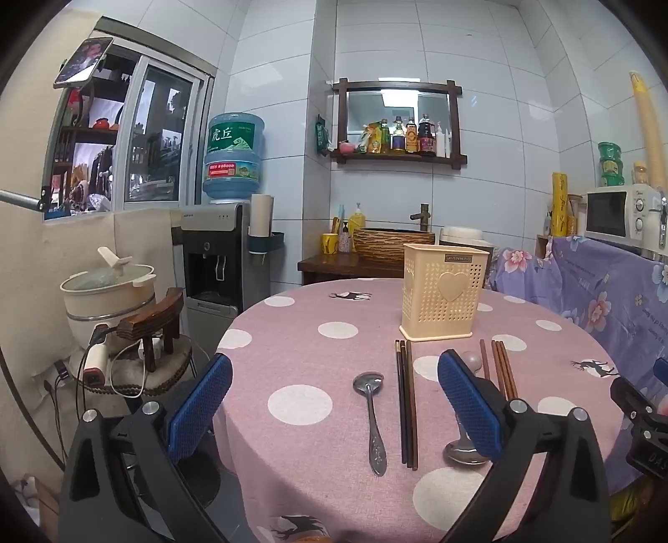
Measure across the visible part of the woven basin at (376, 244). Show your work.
Real size ~ 13.3 cm
Opposite edges: (393, 261), (394, 229)
Size in the image = sqrt((394 - 393)**2 + (261 - 229)**2) = 32 px
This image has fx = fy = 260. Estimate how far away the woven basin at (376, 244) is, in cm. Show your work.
Distance from the camera = focal length * real size / size in the image = 260 * 13.3 / 32 = 108.1 cm
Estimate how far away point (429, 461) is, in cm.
17.2
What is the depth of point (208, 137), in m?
0.910
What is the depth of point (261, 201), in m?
0.915
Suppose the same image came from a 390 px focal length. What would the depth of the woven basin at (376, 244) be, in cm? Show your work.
Distance from the camera = focal length * real size / size in the image = 390 * 13.3 / 32 = 162.1 cm
